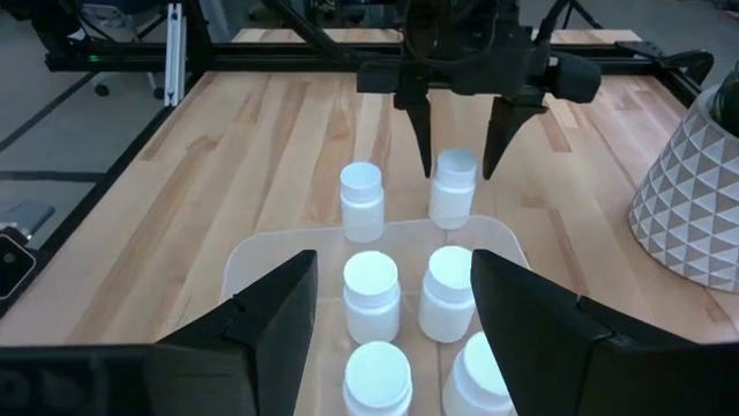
side shift to align with the small white pill bottle at pixel (455,177):
Right: 7 cm.
axial distance tip to the small white pill bottle at pixel (455,177):
22 cm.
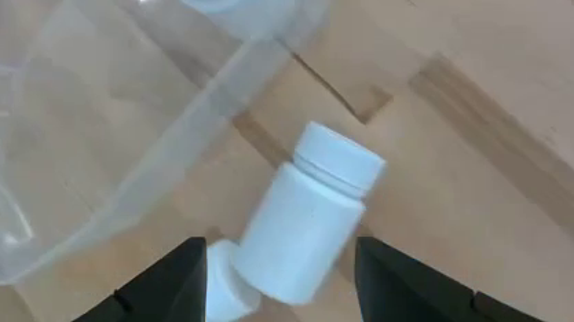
side shift to align with the white cap at pixel (331,158):
Right: 2 cm.
axial distance tip to the white cap at pixel (331,158):
7 cm.
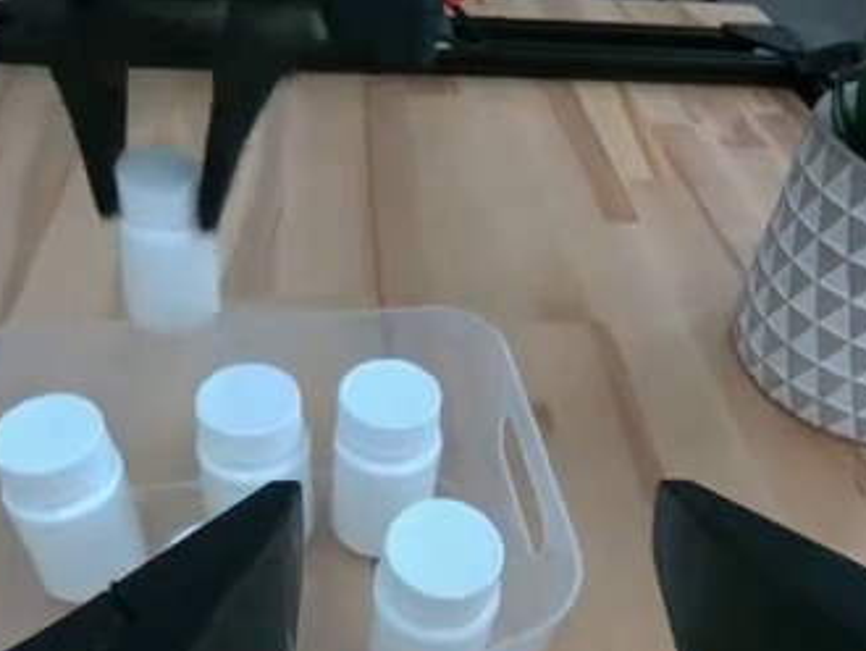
side shift to align with the cap at pixel (59,463):
Left: 12 cm.
axial distance tip to the cap at pixel (59,463):
15 cm.
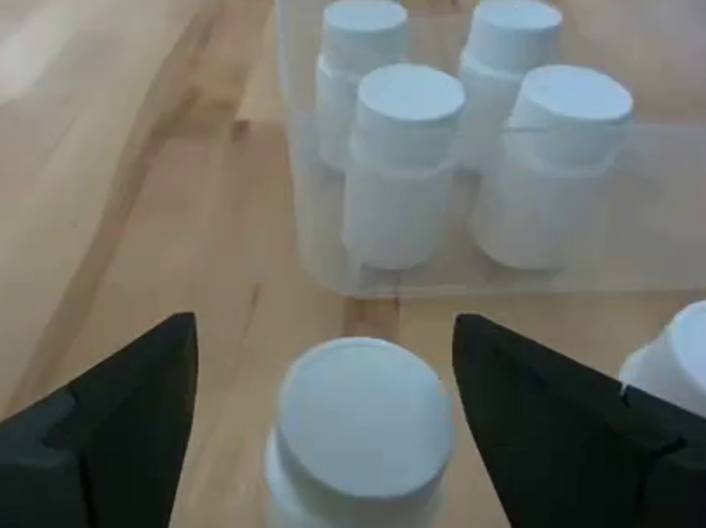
side shift to align with the white cap at pixel (366,405):
Right: 1 cm.
axial distance tip to the bottle at pixel (552,165):
9 cm.
